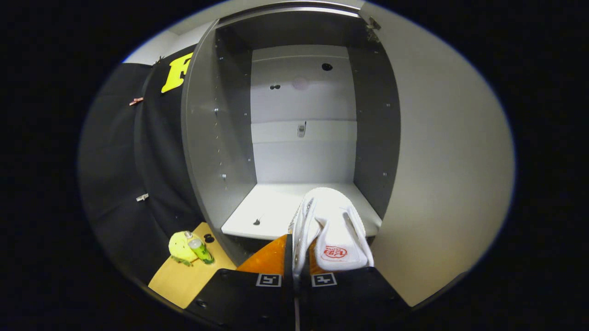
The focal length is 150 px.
<question>How far is the shoe cabinet at pixel [202, 138] away from the yellow-green bottle at pixel [200, 250] in meters?</question>
<answer>0.441</answer>
<question>Compute the depth of the shoe cabinet at pixel [202, 138] in camera coordinates. Measure in meters.</question>
<answer>0.218</answer>
<question>Estimate the distance from the camera to the yellow-green bottle at pixel [200, 250]. Measure in meters.</question>
<answer>0.365</answer>
<question>From this vantage point, how far off is the spot at pixel [194, 221] in meters?</question>
<answer>0.660</answer>
